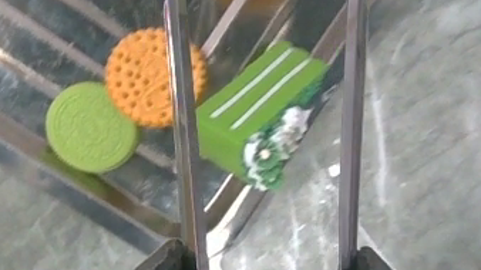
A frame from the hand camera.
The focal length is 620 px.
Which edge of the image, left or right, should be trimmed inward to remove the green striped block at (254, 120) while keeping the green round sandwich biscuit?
Right.
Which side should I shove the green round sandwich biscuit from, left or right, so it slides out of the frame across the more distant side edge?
Left.
